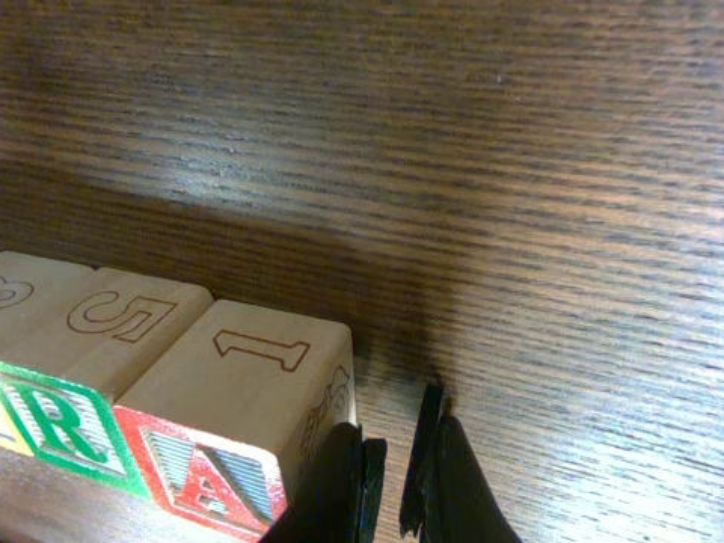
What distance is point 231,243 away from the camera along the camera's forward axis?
0.093m

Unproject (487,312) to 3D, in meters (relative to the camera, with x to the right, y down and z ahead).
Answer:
(0.021, 0.007, 0.082)

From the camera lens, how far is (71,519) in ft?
0.693

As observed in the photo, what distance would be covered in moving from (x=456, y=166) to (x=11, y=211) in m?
0.102

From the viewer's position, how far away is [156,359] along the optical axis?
8.7cm

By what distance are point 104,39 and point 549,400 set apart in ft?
0.319

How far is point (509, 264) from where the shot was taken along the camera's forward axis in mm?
76

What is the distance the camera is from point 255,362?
0.276 ft

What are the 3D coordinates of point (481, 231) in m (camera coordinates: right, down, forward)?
(0.018, -0.006, 0.075)

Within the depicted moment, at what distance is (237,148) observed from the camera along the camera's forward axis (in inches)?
3.20

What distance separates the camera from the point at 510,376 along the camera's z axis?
88mm

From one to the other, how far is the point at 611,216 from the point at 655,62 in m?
0.020

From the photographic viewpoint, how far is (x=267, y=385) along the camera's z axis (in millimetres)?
80

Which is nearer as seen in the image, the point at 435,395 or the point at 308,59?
the point at 308,59

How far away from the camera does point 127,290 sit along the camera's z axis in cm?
10.0

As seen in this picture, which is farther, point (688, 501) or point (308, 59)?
point (688, 501)

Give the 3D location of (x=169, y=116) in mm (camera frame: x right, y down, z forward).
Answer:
(-33, -26, 83)

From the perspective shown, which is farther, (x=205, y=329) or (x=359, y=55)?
(x=205, y=329)

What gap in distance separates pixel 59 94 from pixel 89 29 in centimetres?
1.6

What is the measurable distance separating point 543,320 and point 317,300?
41mm

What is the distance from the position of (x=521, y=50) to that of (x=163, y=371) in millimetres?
73
